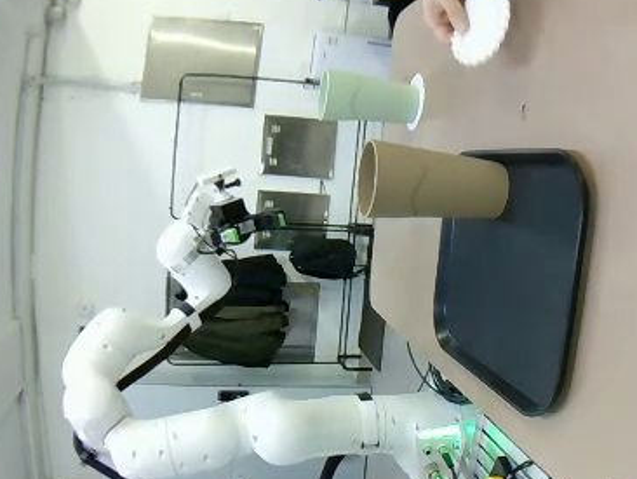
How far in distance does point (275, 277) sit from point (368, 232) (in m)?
0.739

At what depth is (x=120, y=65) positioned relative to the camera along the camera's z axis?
13.902 ft

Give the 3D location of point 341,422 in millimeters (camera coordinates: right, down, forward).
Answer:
(37, 311, 1047)

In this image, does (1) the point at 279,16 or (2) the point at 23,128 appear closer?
(2) the point at 23,128

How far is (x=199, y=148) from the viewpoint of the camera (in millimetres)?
4371

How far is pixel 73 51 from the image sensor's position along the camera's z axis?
13.697 ft

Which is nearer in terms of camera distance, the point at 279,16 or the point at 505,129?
the point at 505,129

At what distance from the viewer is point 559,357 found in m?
0.532

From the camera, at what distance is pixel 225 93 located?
14.257 ft

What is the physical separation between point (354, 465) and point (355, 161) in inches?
89.36

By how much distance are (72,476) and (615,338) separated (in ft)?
16.262

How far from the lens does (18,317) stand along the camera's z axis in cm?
408.3

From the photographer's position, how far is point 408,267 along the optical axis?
1.035 metres

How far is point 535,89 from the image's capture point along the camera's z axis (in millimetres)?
636

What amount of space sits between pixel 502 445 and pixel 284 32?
12.822ft

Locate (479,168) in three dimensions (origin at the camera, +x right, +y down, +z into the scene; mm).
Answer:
(174, -81, 674)

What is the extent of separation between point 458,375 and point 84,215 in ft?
13.170

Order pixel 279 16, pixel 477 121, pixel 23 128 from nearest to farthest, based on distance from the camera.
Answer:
pixel 477 121, pixel 23 128, pixel 279 16

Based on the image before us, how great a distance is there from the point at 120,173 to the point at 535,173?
4.054 metres

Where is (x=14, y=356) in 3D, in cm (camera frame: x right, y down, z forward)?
(-210.2, 72.1, 394.4)

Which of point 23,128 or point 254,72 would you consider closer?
point 23,128

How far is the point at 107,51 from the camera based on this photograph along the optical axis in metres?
4.213

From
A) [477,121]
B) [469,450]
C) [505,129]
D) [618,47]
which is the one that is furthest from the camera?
[469,450]
